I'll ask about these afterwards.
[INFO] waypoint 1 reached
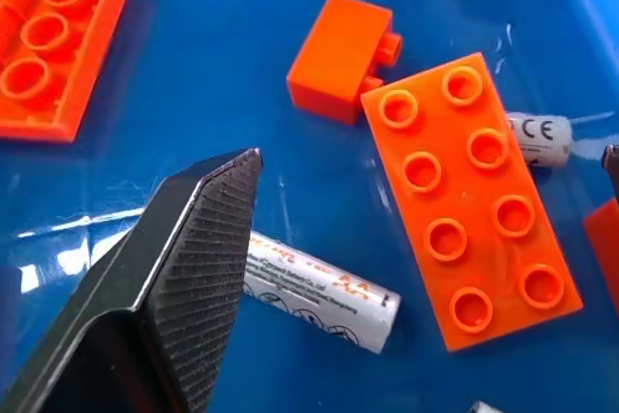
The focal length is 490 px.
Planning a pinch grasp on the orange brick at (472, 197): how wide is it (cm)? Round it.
Around 3 cm across.
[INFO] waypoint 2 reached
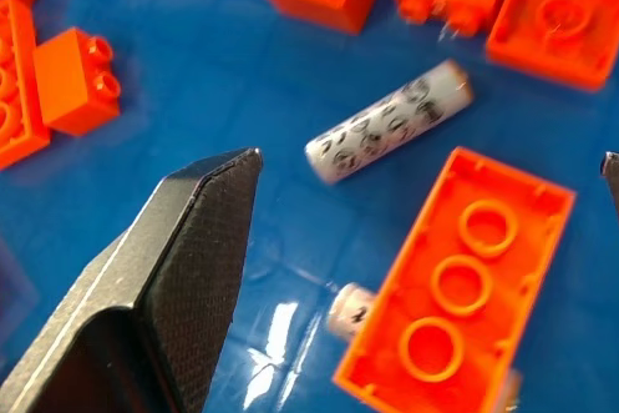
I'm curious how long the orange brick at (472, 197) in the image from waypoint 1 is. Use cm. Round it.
Best guess, 6 cm.
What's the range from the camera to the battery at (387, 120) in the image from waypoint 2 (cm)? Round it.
Somewhere near 14 cm.
